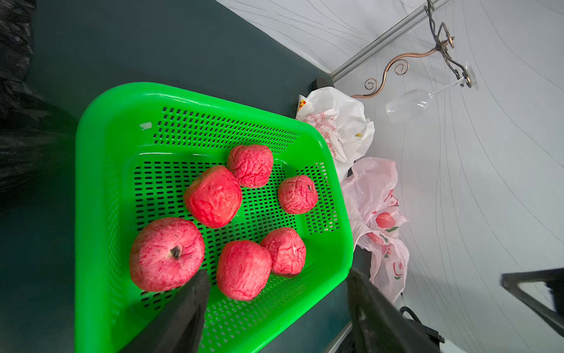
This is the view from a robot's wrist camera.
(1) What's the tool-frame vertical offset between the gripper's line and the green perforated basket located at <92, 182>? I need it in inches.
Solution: 0.6 up
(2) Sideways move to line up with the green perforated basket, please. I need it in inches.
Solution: 5.6 left
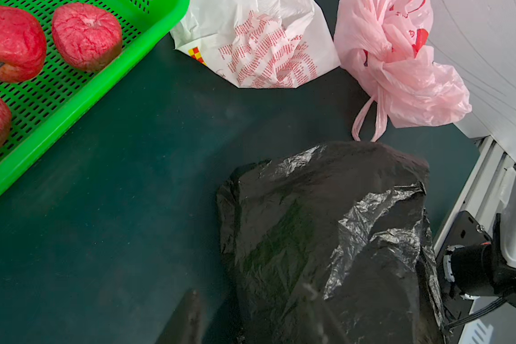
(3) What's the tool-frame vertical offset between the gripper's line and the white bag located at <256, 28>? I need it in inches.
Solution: 1.0 up
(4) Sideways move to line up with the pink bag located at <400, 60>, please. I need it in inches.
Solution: 7.5 right
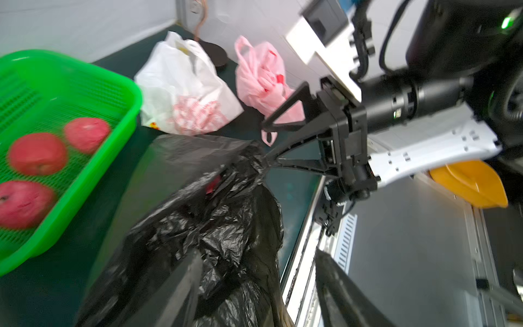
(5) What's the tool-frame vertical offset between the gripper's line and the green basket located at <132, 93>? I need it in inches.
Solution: 1.1 up
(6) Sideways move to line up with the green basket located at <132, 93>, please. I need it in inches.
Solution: 10.7 left
